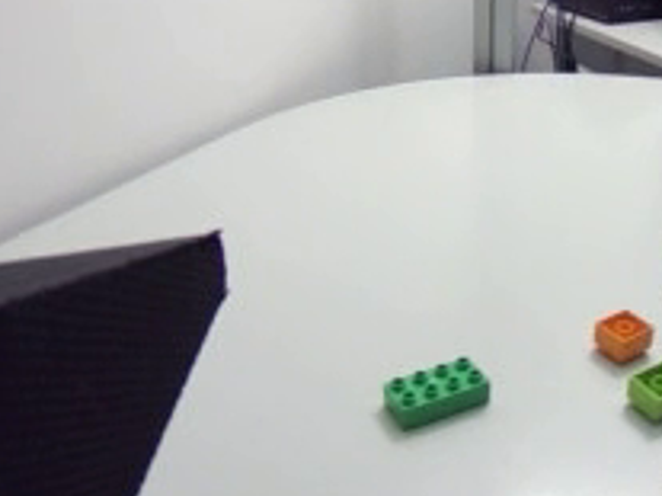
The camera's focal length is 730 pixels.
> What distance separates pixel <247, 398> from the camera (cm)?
Depth: 49.9 cm.
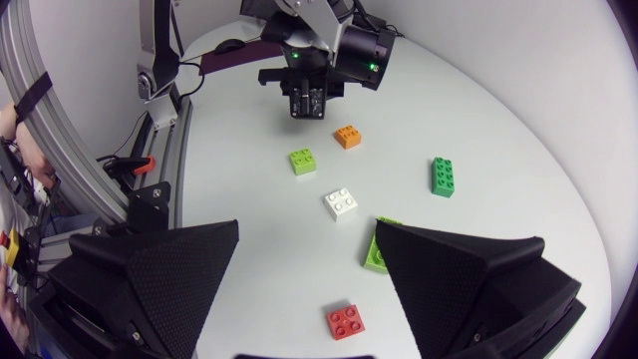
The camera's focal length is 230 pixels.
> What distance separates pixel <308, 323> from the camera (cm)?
Depth: 20.1 cm.
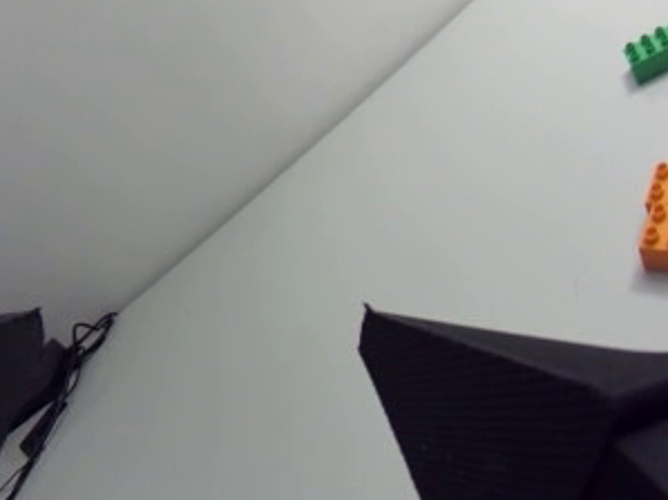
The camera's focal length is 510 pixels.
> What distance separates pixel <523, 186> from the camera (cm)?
Depth: 37.8 cm.
